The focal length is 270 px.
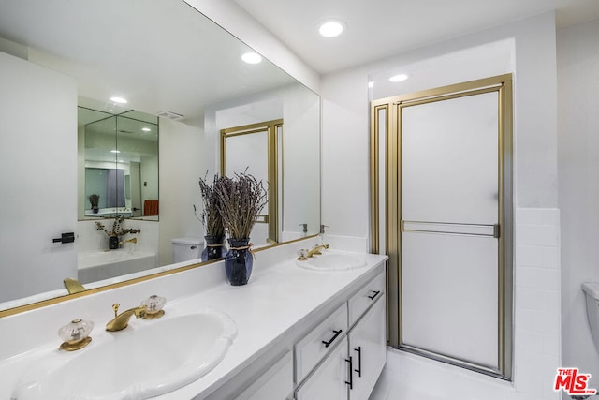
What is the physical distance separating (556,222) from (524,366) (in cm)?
84

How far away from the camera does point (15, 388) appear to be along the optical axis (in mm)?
580

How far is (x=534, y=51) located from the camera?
151cm

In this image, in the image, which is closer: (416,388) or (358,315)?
(358,315)

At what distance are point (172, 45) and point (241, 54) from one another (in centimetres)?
42

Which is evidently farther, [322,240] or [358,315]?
[322,240]

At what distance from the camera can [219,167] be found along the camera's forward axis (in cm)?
135

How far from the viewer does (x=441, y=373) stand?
179 centimetres

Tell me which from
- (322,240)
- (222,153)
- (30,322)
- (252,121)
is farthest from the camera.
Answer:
(322,240)

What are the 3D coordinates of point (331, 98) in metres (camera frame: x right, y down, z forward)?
(0.26, -0.83, 2.19)

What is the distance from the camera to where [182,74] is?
4.01 feet

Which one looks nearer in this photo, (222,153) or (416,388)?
(222,153)

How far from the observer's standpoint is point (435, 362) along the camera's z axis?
1.84 meters

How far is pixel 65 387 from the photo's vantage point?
644mm

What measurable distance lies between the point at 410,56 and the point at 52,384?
7.70ft

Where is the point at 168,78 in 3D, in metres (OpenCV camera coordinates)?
(-0.57, -0.52, 1.16)

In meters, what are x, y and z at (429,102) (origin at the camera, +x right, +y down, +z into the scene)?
(0.92, -0.69, 1.90)

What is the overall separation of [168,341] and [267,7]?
1.64 meters

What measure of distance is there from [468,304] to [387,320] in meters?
0.56

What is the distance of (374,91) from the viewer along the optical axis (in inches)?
87.7

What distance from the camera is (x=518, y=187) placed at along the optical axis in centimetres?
154

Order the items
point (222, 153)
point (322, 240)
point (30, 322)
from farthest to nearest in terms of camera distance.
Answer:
point (322, 240) → point (222, 153) → point (30, 322)

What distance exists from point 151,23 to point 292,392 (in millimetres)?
1503
